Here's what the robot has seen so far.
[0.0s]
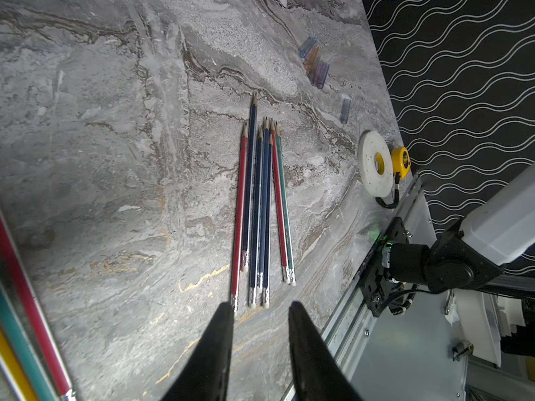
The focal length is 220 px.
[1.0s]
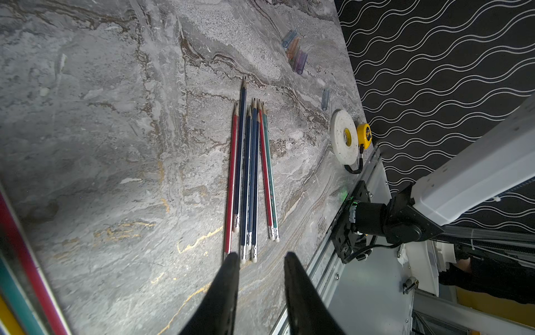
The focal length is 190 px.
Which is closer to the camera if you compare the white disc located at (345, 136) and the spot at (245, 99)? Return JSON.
{"result": "spot at (245, 99)"}
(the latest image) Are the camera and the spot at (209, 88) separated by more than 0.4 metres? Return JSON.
{"result": false}
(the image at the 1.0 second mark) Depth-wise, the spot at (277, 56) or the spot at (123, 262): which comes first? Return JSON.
{"result": "spot at (123, 262)"}
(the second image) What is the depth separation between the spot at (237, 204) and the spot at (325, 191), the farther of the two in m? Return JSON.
{"result_m": 0.146}
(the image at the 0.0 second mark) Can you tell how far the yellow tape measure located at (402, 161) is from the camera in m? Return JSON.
{"result_m": 0.471}
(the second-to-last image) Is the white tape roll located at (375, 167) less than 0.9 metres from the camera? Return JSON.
{"result": true}
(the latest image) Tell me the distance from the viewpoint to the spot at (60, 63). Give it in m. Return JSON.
{"result_m": 0.138}
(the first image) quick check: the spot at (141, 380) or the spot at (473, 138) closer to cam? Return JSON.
{"result": "spot at (141, 380)"}
